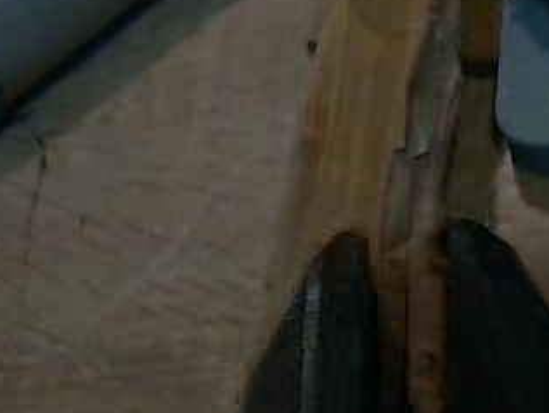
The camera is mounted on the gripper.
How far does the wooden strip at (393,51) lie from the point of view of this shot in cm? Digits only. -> 12.7
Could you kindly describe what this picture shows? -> The picture is a dim, blurry close-up of dark gripper fingers around a narrow piece of wood, with a pale, marked surface to the left and smooth bluish-grey shapes near the upper corners.
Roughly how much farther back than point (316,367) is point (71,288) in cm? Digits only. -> 10.5
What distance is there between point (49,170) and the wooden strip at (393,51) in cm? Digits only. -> 12.2
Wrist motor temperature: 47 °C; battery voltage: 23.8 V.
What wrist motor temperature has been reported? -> 47 °C
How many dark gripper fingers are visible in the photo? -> There are two dark gripper fingers visible.
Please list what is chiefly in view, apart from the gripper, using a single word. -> Wood
